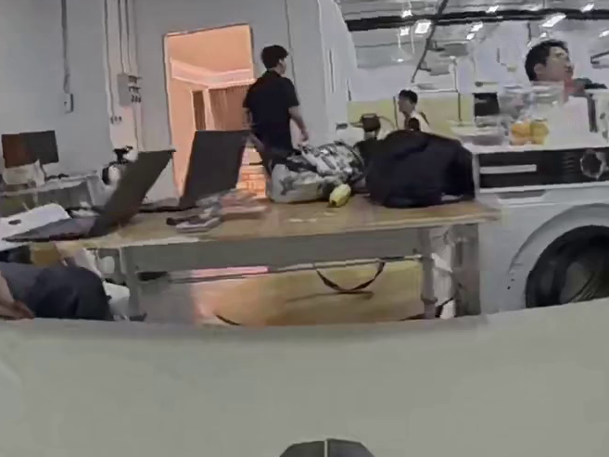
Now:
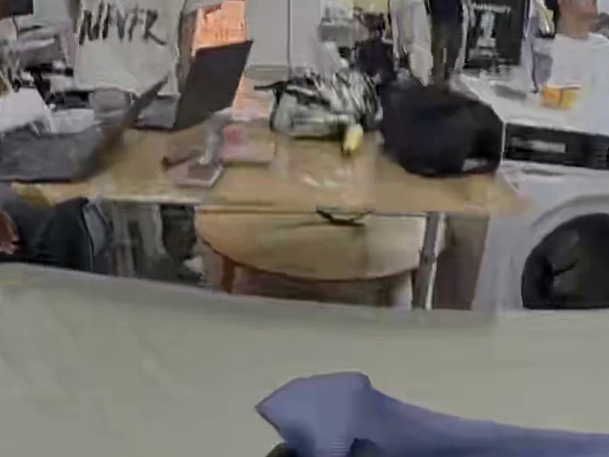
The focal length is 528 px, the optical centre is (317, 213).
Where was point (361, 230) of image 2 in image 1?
[369, 295]
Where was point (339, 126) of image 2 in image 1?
[327, 186]
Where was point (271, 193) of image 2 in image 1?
[260, 231]
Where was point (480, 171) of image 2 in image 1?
[458, 201]
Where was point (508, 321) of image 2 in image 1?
[498, 319]
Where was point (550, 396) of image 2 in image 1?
[540, 359]
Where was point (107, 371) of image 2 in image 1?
[106, 373]
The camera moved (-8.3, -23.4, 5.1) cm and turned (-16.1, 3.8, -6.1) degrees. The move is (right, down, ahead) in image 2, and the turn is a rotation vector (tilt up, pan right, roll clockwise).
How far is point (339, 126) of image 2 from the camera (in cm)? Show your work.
Same point in image 1: (327, 186)
Lens distortion: small
Without the rotation = (327, 186) rotated by (16.1, -3.8, 6.1) degrees = (303, 30)
Parallax in y = 30 - 126 = -96 px
Pixels from centre = 30 - 213 = -183 px
Depth = (focal length · move down - pixels from centre · move ahead) / parallax = (528 · (-23.4) - (-183) · 5.1) / (-96) = (-12355.2 - (-933.3)) / (-96) = -11421.9 / (-96) = 119.0 cm
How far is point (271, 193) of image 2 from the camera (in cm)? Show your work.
Same point in image 1: (260, 231)
Lens distortion: small
Without the rotation = (260, 231) rotated by (16.1, -3.8, 6.1) degrees = (228, 71)
Parallax in y = 71 - 193 = -122 px
Pixels from centre = 71 - 213 = -142 px
Depth = (focal length · move down - pixels from centre · move ahead) / parallax = (528 · (-23.4) - (-142) · 5.1) / (-122) = (-12355.2 - (-724.2)) / (-122) = -11631 / (-122) = 95.3 cm
